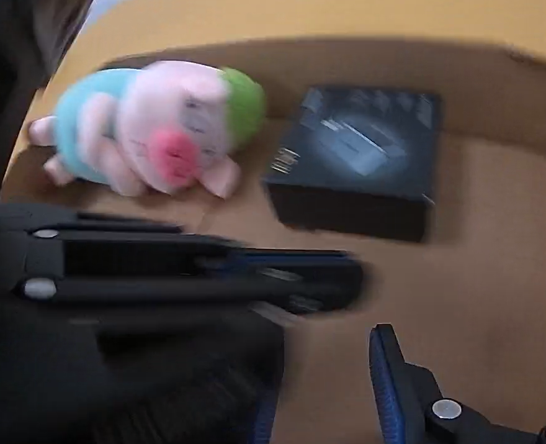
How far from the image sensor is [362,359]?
195 millimetres

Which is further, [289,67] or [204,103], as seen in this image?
[289,67]

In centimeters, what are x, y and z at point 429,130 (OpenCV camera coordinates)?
(9.3, -5.6, 21.1)

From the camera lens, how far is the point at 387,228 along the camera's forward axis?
0.723 ft

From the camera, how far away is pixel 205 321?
7.0 cm

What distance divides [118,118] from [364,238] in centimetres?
19.2

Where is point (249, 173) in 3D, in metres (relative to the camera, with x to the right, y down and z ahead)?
(-0.019, -0.037, 0.295)

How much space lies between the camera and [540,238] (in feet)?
0.651

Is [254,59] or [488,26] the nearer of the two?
[254,59]

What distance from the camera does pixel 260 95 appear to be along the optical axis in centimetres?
27.2

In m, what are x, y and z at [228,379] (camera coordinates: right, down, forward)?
(-0.008, 0.027, 0.061)

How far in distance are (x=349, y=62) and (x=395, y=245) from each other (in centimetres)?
14.0

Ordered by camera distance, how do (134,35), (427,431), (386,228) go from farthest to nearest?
(134,35) > (386,228) > (427,431)

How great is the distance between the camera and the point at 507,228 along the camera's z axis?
0.210 m

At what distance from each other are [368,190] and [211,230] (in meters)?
0.123

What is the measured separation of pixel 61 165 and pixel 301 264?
11.00 inches

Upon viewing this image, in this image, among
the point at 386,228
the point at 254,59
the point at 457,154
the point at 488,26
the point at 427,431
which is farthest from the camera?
the point at 488,26

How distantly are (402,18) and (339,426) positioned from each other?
445 mm

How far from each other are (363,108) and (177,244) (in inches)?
6.60

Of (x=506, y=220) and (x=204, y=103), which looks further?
(x=204, y=103)

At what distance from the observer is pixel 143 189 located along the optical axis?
298mm

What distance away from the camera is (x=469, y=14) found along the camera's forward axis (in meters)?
0.386

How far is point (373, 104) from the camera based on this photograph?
237 millimetres
